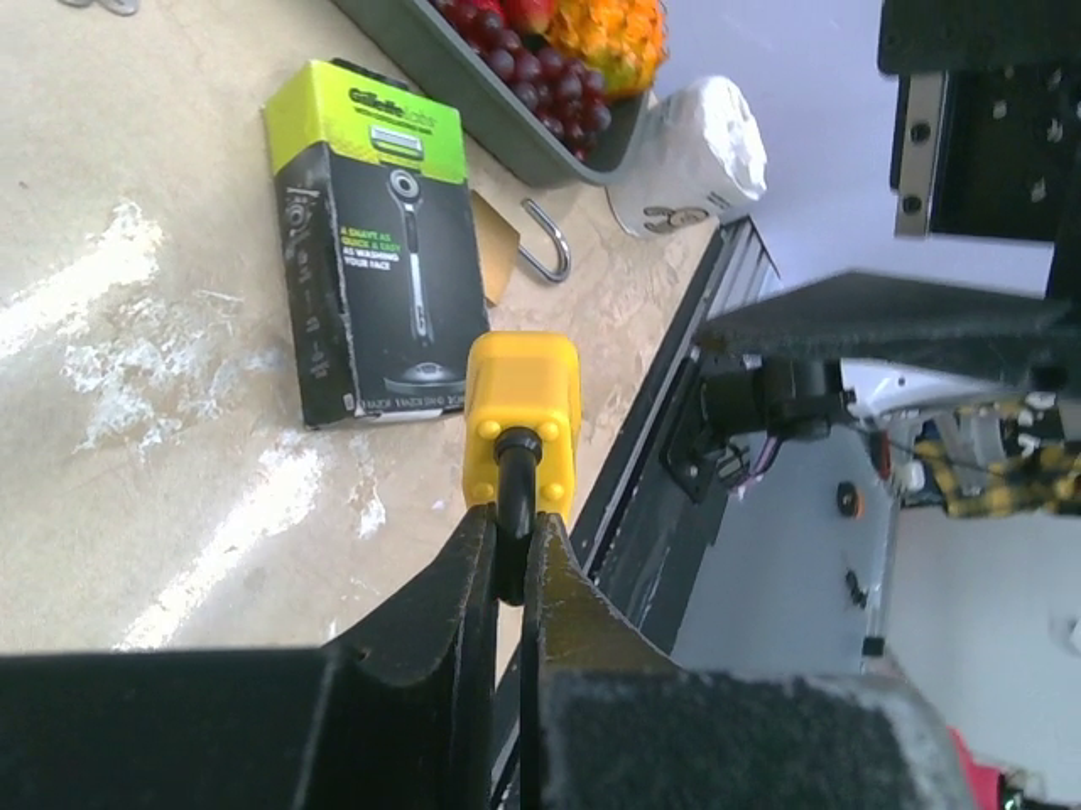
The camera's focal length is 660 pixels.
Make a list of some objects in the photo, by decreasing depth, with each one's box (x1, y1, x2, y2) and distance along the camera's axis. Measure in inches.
- metal hook: [519, 197, 571, 284], 20.4 in
- brown cardboard piece: [471, 191, 520, 305], 18.1 in
- red grape bunch: [432, 0, 611, 162], 18.0 in
- gray tray: [334, 0, 647, 187], 15.7 in
- black green razor box: [263, 61, 488, 427], 13.4 in

